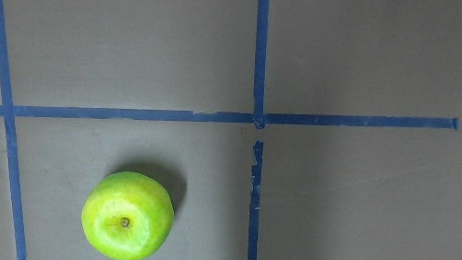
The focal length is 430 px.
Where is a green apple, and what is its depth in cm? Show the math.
Pixel: (127, 213)
Edge pixels: (88, 197), (167, 236)
Apparent span = sqrt((167 - 88)**2 + (236 - 197)**2) = 88 px
True span ~ 7.6 cm
Depth = focal length * true span / apparent span = 430 * 7.6 / 88 = 37.1 cm
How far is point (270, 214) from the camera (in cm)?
43.5
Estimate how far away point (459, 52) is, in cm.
39.4
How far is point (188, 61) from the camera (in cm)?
39.4
